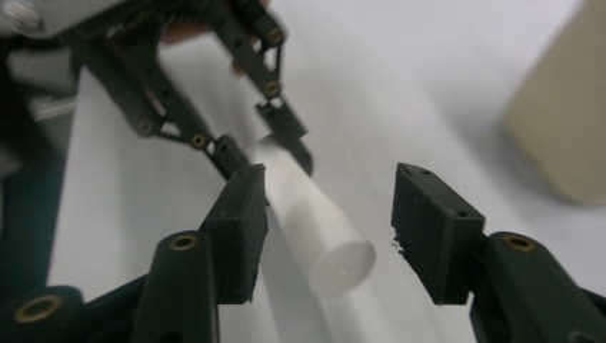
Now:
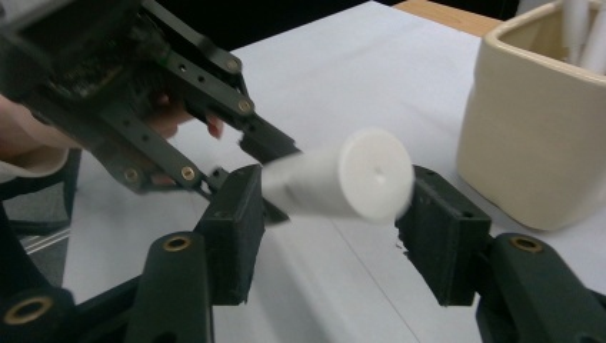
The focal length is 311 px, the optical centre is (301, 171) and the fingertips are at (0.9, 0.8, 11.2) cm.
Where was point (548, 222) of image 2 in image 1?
[592, 196]
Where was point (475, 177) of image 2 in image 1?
[523, 135]
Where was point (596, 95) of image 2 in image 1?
out of view
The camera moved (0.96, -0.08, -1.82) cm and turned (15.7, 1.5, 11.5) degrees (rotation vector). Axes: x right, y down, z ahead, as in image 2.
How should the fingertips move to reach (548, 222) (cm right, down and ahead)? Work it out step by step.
In image 1: (592, 196)
Lens distortion: small
Without the rotation = (592, 196) rotated by (-15.7, -1.5, -11.5) degrees = (594, 223)
Disparity in x = 594 - 548 = 46 px
Pixels from centre = 594 - 301 = 293 px
Depth = (focal length * move right - pixels from centre * move ahead) / disparity = (311 * 0.96 - 293 * (-1.82)) / 46 = (298.56 - (-533.26)) / 46 = 831.82 / 46 = 18.1 cm
Right of the camera = (x - centre x) * depth / focal length = (548 - 301) * 18.1 / 311 = 14.4 cm
Down from the camera = (y - centre y) * depth / focal length = (222 - 171) * 18.1 / 311 = 3.0 cm
Offset = (right, down, depth) - fingertips = (14.4, 3.0, 18.1) - (0.9, 0.8, 11.2) = (13.5, 2.2, 6.9) cm
Would closing now pinch that exact spot? no
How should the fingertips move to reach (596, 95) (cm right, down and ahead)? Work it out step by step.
In image 1: out of view, so can't triangulate
Estimated depth ≈ 12.7 cm
Right of the camera = (x - centre x) * depth / focal length = (596 - 301) * 12.7 / 311 = 12.0 cm
Down from the camera = (y - centre y) * depth / focal length = (95 - 171) * 12.7 / 311 = -3.1 cm
Offset = (right, down, depth) - fingertips = (12.0, -3.1, 12.7) - (0.9, 0.8, 11.2) = (11.1, -3.9, 1.5) cm
Would closing now pinch that exact spot? no
